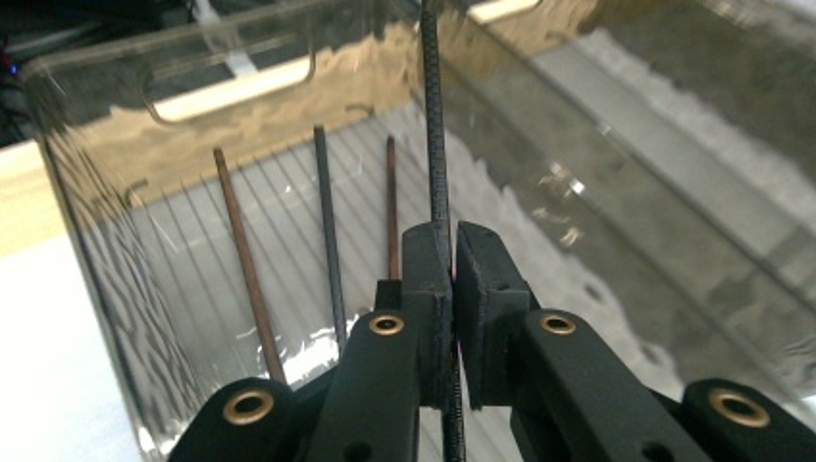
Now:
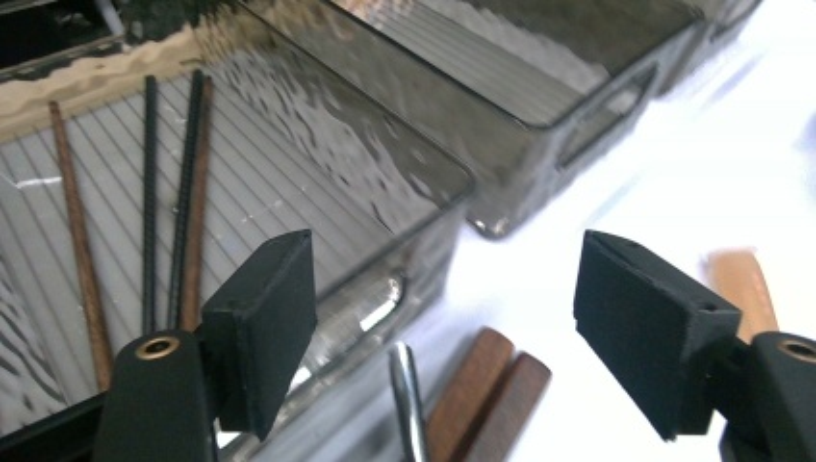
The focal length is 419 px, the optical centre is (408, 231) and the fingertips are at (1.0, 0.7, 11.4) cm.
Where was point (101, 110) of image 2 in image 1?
[267, 161]
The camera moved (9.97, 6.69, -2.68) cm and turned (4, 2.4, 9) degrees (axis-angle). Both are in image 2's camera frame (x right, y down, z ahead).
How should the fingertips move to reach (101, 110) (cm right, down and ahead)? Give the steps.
In image 1: (267, 161)
Lens distortion: small
Without the rotation = (267, 161) rotated by (-4, -2.4, -9) degrees = (241, 214)
Shift in x = 241 - 101 = 140 px
Pixels from centre = 241 - 408 = -167 px
Depth = (focal length * move right - pixels from centre * move ahead) / shift = (419 * 9.97 - (-167) * (-2.68)) / 140 = (4177.43 - 447.56) / 140 = 3729.87 / 140 = 26.6 cm
Right of the camera ~ -19.7 cm
Down from the camera ~ -7.7 cm
From the fingertips = (right, down, depth) - fingertips = (-19.7, -7.7, 26.6) - (1.0, 0.7, 11.4) = (-20.7, -8.4, 15.2) cm
Would closing now pinch that exact spot? no
